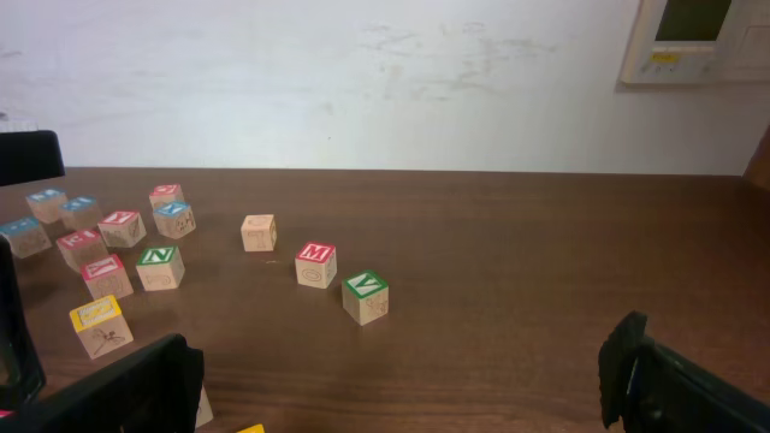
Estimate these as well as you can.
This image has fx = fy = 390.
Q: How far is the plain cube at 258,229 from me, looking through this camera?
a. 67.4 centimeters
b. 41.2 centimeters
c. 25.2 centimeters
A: b
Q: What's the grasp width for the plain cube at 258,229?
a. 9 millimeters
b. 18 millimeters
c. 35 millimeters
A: c
